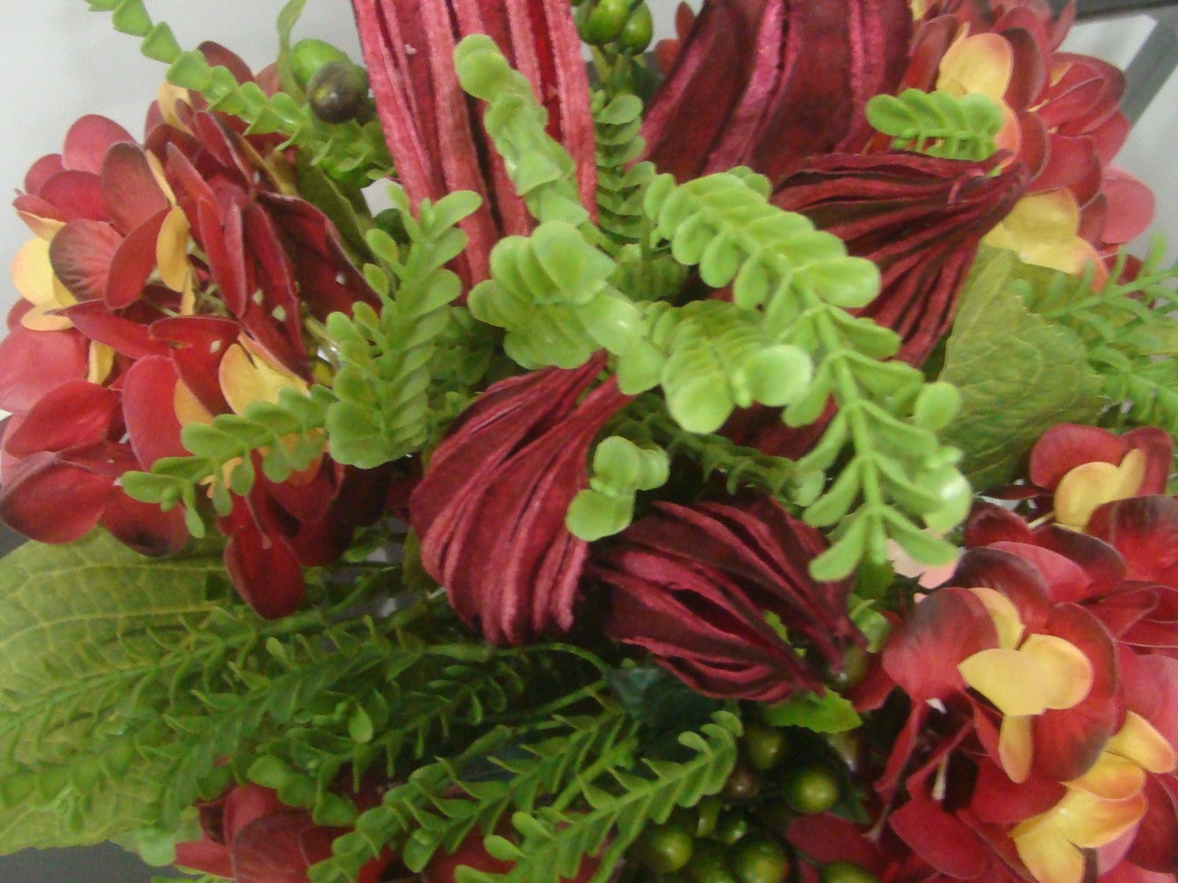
Prompt: Quick one: the green leaf seen at (1009, 375) or the green fern frond seen at (840, 361), which is farther out from the camera?
Response: The green leaf.

Prompt: What is the depth value of point (639, 741)? Give it in millimeters. Roughly is fine.
Response: 409 mm.

Prompt: What's the camera depth reading for the velvety red pod seen at (513, 501)? Give it in millimeters. Roughly is fine.
Response: 355 mm.

Prompt: How far apart, point to point, are the red petal seen at (1087, 717) and the curved green frond tip seen at (555, 299)? Give it in millimeters. Roughly is fine.
Response: 192 mm.

